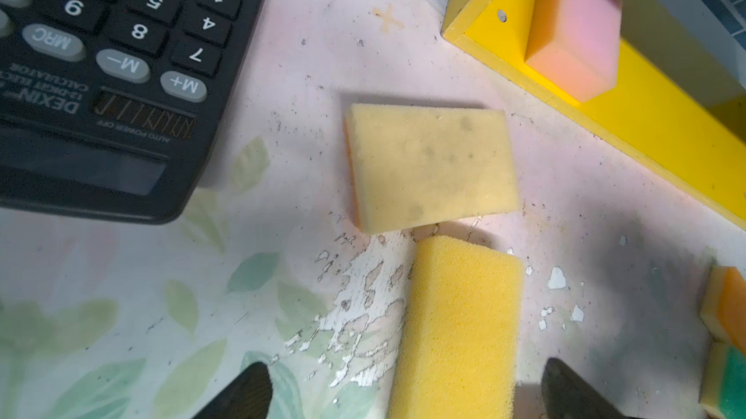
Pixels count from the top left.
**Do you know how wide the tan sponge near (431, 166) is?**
Roughly 68 millimetres.

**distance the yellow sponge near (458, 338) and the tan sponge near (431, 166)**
approx 96 millimetres

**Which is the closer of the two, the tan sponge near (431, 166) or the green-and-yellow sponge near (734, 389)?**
The tan sponge, it seems.

